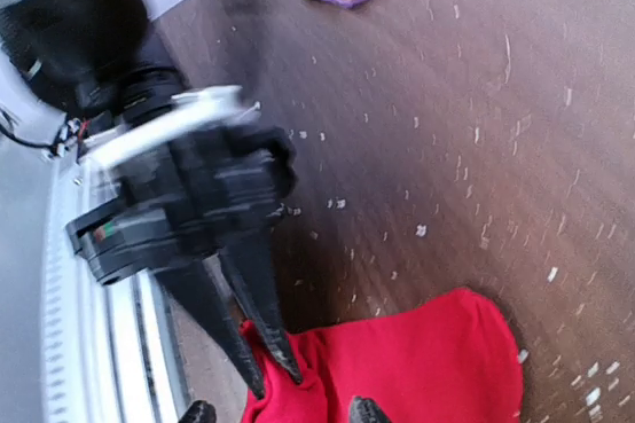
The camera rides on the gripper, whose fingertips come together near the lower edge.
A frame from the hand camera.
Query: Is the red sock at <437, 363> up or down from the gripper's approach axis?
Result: It's down.
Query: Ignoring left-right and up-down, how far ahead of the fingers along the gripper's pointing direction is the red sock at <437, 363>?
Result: 49 mm ahead.
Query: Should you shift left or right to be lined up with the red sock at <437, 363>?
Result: I'd say right.
